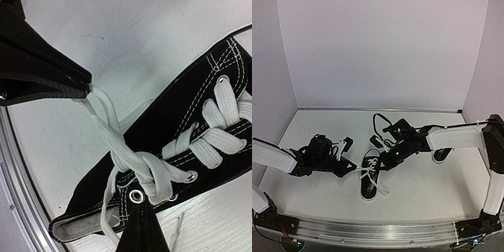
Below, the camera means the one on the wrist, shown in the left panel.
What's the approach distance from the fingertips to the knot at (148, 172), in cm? 1.9cm
